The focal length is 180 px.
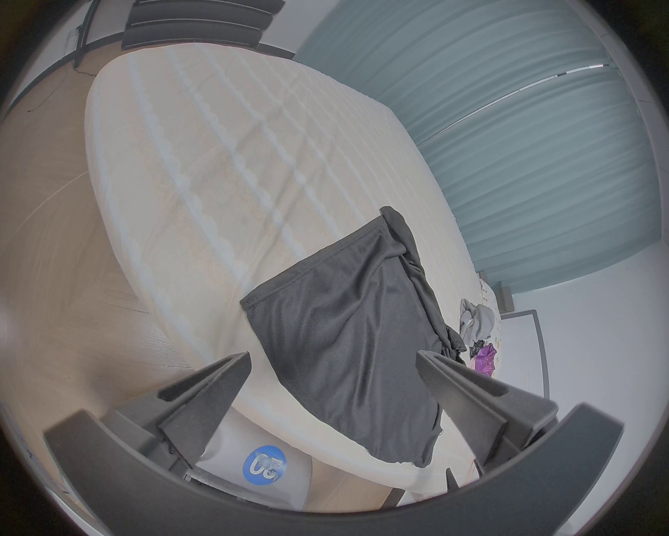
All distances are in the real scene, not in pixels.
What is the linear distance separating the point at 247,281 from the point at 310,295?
7.1 cm

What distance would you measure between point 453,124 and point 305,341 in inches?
66.42

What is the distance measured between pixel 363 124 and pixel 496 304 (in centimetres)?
155.4

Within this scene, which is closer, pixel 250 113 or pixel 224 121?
pixel 224 121

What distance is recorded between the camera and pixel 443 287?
0.526m

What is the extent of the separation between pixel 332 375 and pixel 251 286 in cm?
13.8

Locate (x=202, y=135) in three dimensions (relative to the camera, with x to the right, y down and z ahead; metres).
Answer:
(-0.161, -0.162, 0.159)

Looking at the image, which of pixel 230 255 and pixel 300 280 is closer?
pixel 230 255

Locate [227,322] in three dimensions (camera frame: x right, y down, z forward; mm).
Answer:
(-98, 50, 147)

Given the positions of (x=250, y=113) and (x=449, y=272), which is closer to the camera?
(x=250, y=113)

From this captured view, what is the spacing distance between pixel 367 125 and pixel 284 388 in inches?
27.96

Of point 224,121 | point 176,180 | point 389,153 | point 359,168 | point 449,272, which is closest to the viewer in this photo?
point 176,180

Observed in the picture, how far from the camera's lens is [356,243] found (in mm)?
285

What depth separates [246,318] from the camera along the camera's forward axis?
15.9 centimetres

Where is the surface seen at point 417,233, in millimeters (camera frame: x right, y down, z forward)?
(236, -97, 479)

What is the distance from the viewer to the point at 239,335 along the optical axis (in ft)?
0.495

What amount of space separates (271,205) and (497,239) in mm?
1836

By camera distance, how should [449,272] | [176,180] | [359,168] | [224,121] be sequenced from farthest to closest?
1. [449,272]
2. [359,168]
3. [224,121]
4. [176,180]

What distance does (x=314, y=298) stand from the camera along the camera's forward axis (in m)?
0.208

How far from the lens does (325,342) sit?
201 mm

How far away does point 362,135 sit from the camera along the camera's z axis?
444 mm

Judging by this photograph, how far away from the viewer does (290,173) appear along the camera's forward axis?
0.236m

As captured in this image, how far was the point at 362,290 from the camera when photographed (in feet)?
0.826
